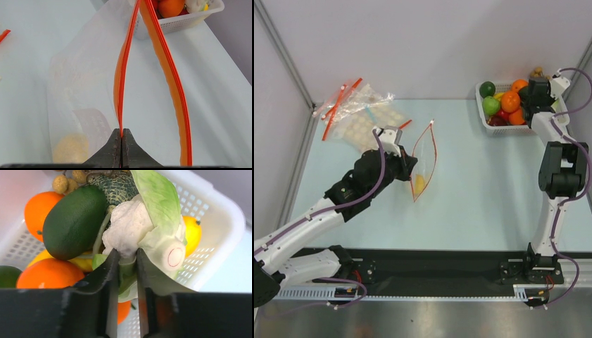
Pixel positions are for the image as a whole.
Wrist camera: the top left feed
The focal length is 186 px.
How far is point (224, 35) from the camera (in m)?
0.713
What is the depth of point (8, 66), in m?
0.404
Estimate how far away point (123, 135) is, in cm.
13.0
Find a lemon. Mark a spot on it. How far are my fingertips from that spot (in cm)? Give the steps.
Where the fingertips would meet: at (120, 130), depth ≈ 14.9 cm
Lemon: at (70, 147), depth ≈ 37.5 cm
Forward = object depth - fingertip depth = 37.5 - 14.9 = 22.6 cm
Right of the fingertips ≈ -10.6 cm
Down from the fingertips ≈ 6.3 cm
Straight-line distance = √(forward² + right² + down²) = √(22.6² + (-10.6)² + 6.3²) = 25.7 cm
